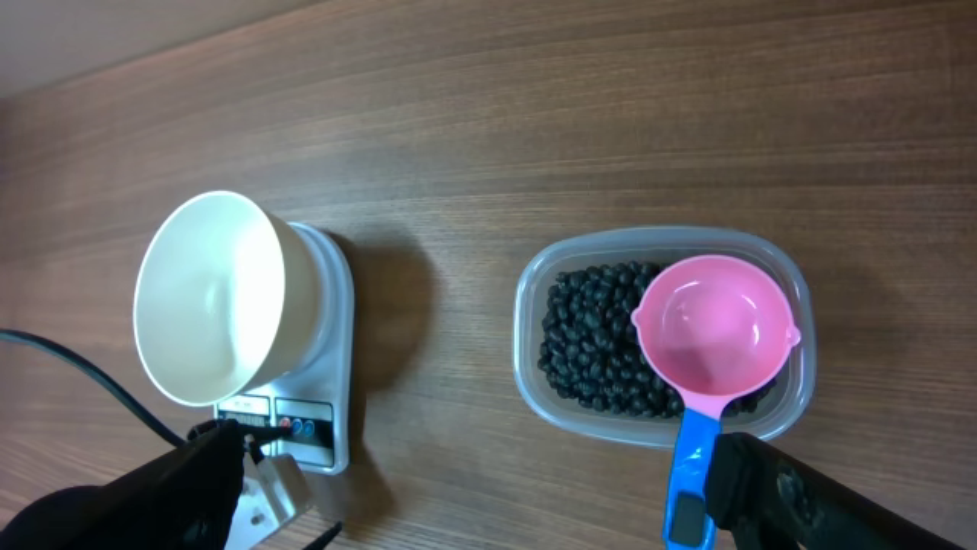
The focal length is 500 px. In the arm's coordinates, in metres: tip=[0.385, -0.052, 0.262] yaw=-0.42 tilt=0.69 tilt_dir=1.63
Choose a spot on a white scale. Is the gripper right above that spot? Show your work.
White scale: at (316, 401)
Spot straight below the gripper: (616, 392)
Gap right in the image ~ -0.255 m
Gap up in the image ~ -0.018 m
Image right, in the arm's axes = (cos(yaw), sin(yaw)) = (cos(-0.42), sin(-0.42)) = (0.913, -0.408)
Image up, in the arm's axes = (-sin(yaw), cos(yaw)) = (0.408, 0.913)
Move = gap right * image right + gap up * image up = -0.255 * (0.913, -0.408) + (-0.018) * (0.408, 0.913) = (-0.240, 0.088) m
Target = tip + move = (0.385, -0.052) + (-0.240, 0.088) = (0.145, 0.036) m
Distance to move = sqrt((-0.240)**2 + 0.088**2) = 0.256 m
Lined up (within 0.02 m)? 0.256 >= 0.02, so no
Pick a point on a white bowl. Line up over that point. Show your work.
White bowl: at (206, 298)
Spot straight below the gripper: (616, 392)
Gap right in the image ~ -0.357 m
Gap up in the image ~ 0.071 m
Image right, in the arm's axes = (cos(yaw), sin(yaw)) = (cos(-0.42), sin(-0.42)) = (0.913, -0.408)
Image up, in the arm's axes = (-sin(yaw), cos(yaw)) = (0.408, 0.913)
Move = gap right * image right + gap up * image up = -0.357 * (0.913, -0.408) + 0.071 * (0.408, 0.913) = (-0.297, 0.210) m
Target = tip + move = (0.385, -0.052) + (-0.297, 0.210) = (0.088, 0.158) m
Distance to move = sqrt((-0.297)**2 + 0.210**2) = 0.364 m
Lined up before the move (within 0.02 m)? 0.364 >= 0.02, so no
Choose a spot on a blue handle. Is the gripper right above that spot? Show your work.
Blue handle: at (690, 474)
Spot straight below the gripper: (616, 392)
Gap right in the image ~ 0.038 m
Gap up in the image ~ -0.039 m
Image right, in the arm's axes = (cos(yaw), sin(yaw)) = (cos(-0.42), sin(-0.42)) = (0.913, -0.408)
Image up, in the arm's axes = (-sin(yaw), cos(yaw)) = (0.408, 0.913)
Move = gap right * image right + gap up * image up = 0.038 * (0.913, -0.408) + (-0.039) * (0.408, 0.913) = (0.019, -0.051) m
Target = tip + move = (0.385, -0.052) + (0.019, -0.051) = (0.404, -0.103) m
Distance to move = sqrt(0.019**2 + (-0.051)**2) = 0.054 m
Lined up (within 0.02 m)? 0.054 >= 0.02, so no
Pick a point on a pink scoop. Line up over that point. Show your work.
Pink scoop: at (716, 324)
Spot straight below the gripper: (616, 392)
Gap right in the image ~ 0.057 m
Gap up in the image ~ 0.039 m
Image right, in the arm's axes = (cos(yaw), sin(yaw)) = (cos(-0.42), sin(-0.42)) = (0.913, -0.408)
Image up, in the arm's axes = (-sin(yaw), cos(yaw)) = (0.408, 0.913)
Move = gap right * image right + gap up * image up = 0.057 * (0.913, -0.408) + 0.039 * (0.408, 0.913) = (0.068, 0.012) m
Target = tip + move = (0.385, -0.052) + (0.068, 0.012) = (0.453, -0.040) m
Distance to move = sqrt(0.068**2 + 0.012**2) = 0.069 m
Lined up before the move (within 0.02 m)? 0.069 >= 0.02, so no
